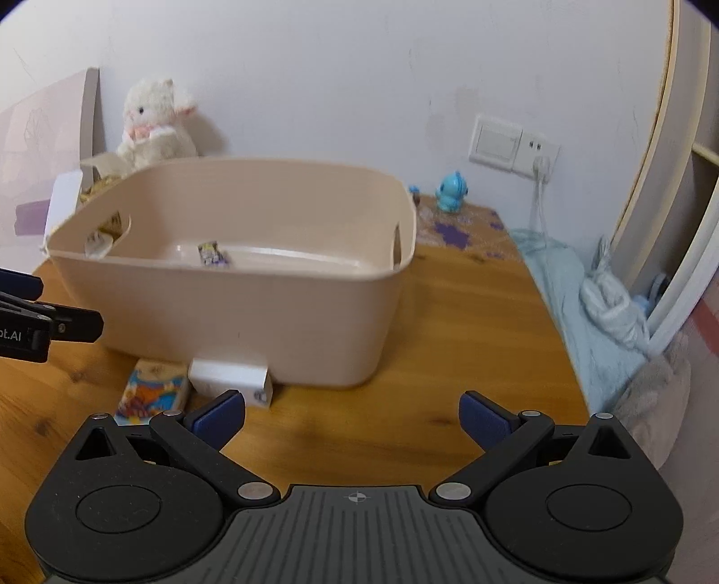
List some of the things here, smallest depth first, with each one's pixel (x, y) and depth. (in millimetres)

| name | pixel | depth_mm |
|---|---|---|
| colorful snack box | [153, 388] | 211 |
| white box | [211, 378] | 219 |
| beige plastic bin | [293, 269] | 362 |
| white plush toy | [154, 112] | 409 |
| light blue cloth | [603, 368] | 419 |
| white wall socket | [531, 145] | 503 |
| white power plug | [541, 164] | 510 |
| blue toy figurine | [450, 196] | 530 |

